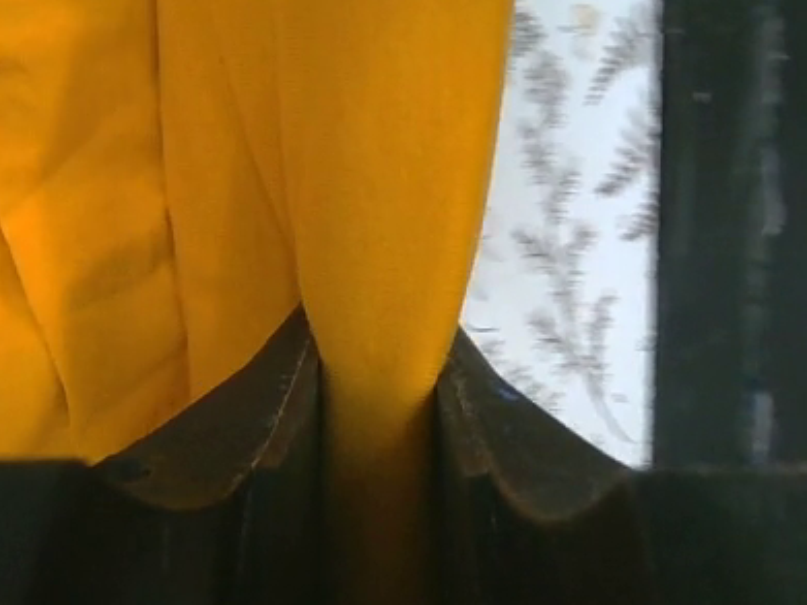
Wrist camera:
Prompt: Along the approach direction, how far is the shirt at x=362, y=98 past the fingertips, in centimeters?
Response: About 0.5 cm along the axis.

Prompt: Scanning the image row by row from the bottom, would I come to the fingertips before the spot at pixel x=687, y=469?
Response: No.

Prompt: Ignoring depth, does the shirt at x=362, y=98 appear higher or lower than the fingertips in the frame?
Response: The shirt at x=362, y=98 is higher in the frame.

